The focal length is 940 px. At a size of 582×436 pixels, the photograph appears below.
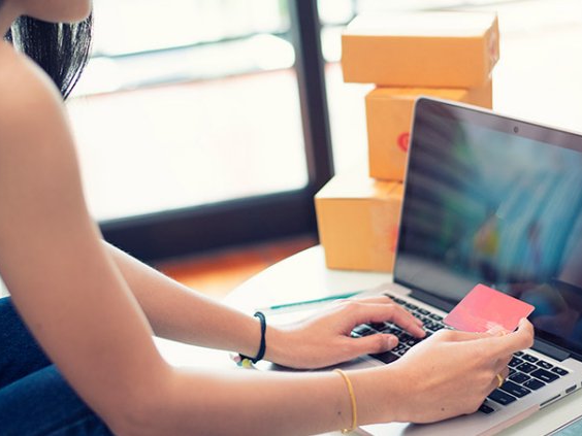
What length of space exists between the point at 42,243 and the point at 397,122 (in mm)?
767

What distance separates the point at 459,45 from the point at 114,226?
150cm

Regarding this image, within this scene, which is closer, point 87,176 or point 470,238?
point 470,238

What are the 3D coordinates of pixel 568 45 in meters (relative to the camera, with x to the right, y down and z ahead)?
(0.96, -0.60, 3.25)

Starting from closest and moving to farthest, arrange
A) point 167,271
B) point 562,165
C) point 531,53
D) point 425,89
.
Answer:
point 562,165, point 425,89, point 167,271, point 531,53

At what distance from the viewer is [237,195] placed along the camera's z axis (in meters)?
2.73

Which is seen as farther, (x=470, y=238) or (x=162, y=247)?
(x=162, y=247)

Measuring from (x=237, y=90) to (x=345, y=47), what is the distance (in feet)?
5.12

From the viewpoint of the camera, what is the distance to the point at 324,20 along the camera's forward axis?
2.62 meters

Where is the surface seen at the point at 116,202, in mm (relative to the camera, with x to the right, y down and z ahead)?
(-525, -47, 2832)

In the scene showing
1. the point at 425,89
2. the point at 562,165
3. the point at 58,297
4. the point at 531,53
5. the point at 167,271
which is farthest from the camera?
the point at 531,53

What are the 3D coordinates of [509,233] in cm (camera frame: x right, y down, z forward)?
(27, 2, 114)

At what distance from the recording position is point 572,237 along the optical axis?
3.43ft

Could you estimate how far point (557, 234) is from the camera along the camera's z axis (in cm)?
107

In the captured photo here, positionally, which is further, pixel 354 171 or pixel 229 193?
pixel 229 193

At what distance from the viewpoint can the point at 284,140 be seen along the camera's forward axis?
2.99 meters

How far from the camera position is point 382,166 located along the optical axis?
4.83ft

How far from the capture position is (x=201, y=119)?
3071mm

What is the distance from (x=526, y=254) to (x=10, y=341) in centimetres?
62

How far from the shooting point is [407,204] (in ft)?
4.22

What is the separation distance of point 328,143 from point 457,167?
57.8 inches

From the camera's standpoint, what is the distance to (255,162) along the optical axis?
2.95 meters

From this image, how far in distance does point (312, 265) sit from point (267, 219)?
130cm
